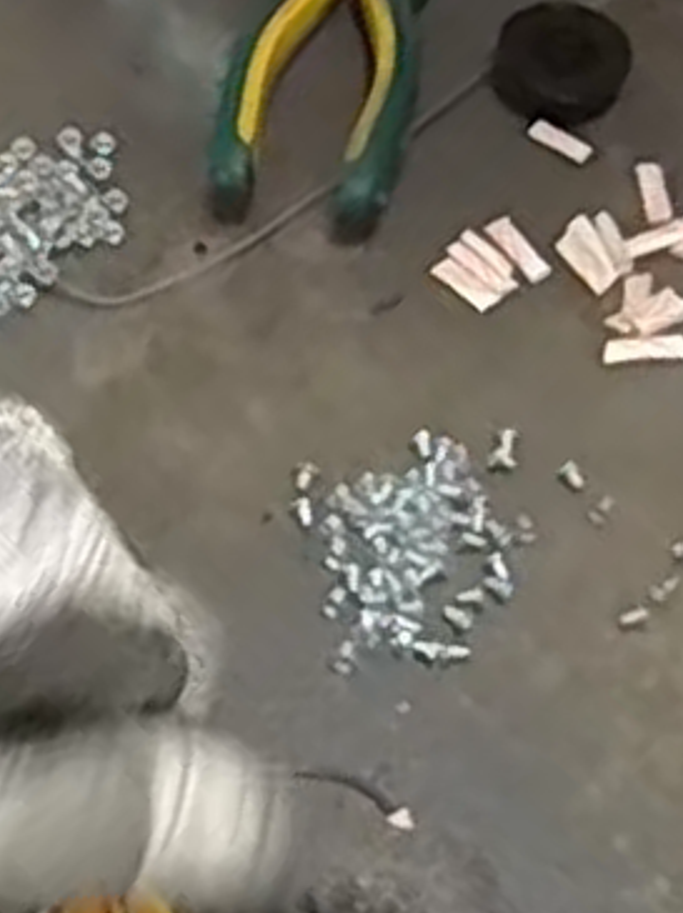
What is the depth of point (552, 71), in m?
0.476
